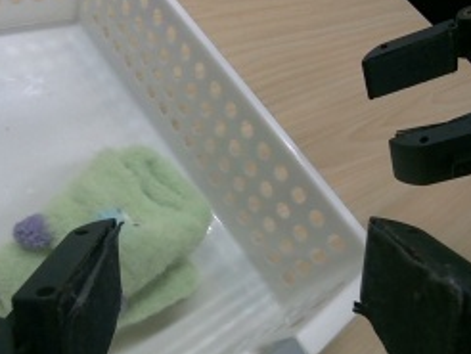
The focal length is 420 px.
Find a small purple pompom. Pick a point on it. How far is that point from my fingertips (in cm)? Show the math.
Where the fingertips would meet: at (246, 243), depth ~ 11.4 cm
Small purple pompom: at (33, 232), depth ~ 18.2 cm
Ahead = object depth - fingertip depth = 18.2 - 11.4 = 6.8 cm
Right of the fingertips ~ -8.7 cm
Down from the fingertips ~ 0.0 cm
Straight-line distance = sqrt(ahead**2 + right**2 + down**2) = sqrt(6.8**2 + (-8.7)**2 + 0.0**2) = 11.0 cm
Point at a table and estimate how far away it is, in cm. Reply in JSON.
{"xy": [303, 44], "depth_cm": 40.9}
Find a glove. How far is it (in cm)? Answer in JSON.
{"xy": [131, 224], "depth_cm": 19.7}
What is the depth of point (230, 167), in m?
0.247
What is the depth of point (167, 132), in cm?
28.4
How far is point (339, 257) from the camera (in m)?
0.206
